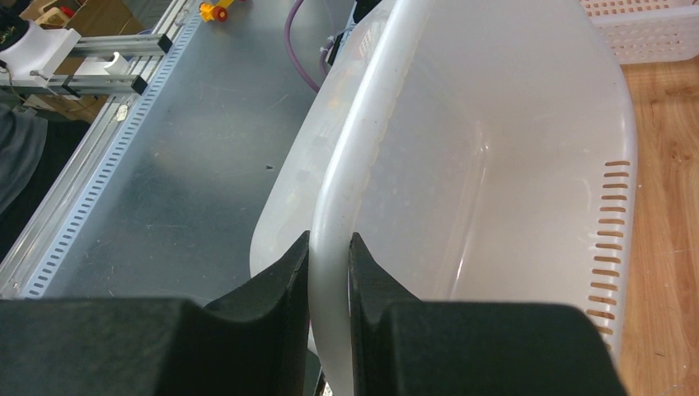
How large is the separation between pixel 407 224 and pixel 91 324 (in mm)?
262

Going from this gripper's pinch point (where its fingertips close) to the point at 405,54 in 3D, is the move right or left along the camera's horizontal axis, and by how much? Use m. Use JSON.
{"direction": "right", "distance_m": 0.031}

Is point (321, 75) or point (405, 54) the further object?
point (321, 75)

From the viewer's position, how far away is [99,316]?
0.034m

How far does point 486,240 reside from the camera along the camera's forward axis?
30.5 cm

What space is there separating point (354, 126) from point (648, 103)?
45.3cm

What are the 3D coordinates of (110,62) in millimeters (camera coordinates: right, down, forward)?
(-506, -287, 754)

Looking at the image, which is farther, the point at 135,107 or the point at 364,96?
the point at 135,107

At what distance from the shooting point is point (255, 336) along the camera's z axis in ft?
0.170

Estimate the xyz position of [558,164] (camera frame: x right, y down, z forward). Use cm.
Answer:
(19.1, -2.8, 31.8)

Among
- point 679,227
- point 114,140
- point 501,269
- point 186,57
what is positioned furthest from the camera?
point 186,57

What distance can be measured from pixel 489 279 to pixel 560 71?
0.189 metres

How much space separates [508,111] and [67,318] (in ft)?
1.103

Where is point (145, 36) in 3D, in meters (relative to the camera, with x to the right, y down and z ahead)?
(-0.417, -0.331, 0.729)

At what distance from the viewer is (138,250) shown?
0.506 meters

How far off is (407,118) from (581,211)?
0.176 metres

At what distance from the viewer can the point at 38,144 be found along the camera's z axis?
0.755 m

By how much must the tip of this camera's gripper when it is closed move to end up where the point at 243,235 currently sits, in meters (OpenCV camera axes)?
(-0.130, 0.033, 0.320)

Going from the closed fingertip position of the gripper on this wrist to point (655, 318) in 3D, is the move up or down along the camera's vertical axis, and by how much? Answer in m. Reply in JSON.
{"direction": "down", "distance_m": 0.092}

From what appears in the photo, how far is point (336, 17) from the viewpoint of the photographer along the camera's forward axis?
62.5 centimetres

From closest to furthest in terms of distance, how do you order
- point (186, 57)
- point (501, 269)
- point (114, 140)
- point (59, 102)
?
point (501, 269), point (114, 140), point (186, 57), point (59, 102)

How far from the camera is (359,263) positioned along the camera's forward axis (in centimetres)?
10.9

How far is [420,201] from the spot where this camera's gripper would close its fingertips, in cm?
15.5

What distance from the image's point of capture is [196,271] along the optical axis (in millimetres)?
464

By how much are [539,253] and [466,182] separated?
8.8 centimetres

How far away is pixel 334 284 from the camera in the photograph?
0.125 m

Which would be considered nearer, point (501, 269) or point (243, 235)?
point (501, 269)
